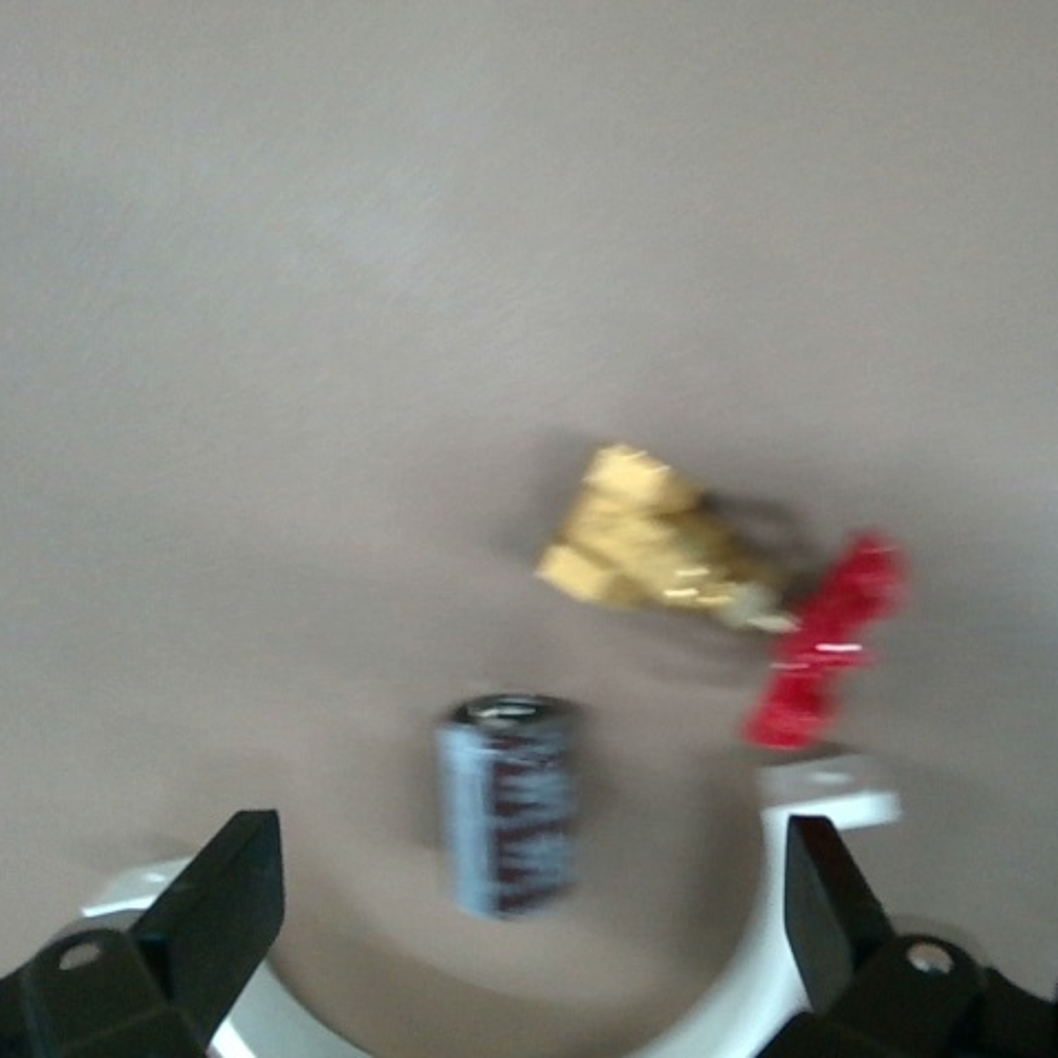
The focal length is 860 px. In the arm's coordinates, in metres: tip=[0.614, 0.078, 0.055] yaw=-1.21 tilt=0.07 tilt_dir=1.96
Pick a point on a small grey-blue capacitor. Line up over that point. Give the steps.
Small grey-blue capacitor: at (514, 805)
Going straight down, the gripper lands at: (556, 777)
Gap right in the picture ≈ -0.010 m
Gap up in the picture ≈ -0.005 m
Picture right, in the arm's axes = (cos(yaw), sin(yaw)) = (cos(-1.21), sin(-1.21)) = (0.353, -0.936)
Picture up, in the arm's axes = (-sin(yaw), cos(yaw)) = (0.936, 0.353)
Move = gap right · picture right + gap up · picture up = -0.010 · (0.353, -0.936) + (-0.005) · (0.936, 0.353) = (-0.008, 0.008) m
Goal = tip + move = (0.614, 0.078) + (-0.008, 0.008) = (0.606, 0.086) m
Distance to move = √((-0.008)² + 0.008²) = 0.011 m
Lined up before the move (within 0.02 m)? 0.011 < 0.02, so yes
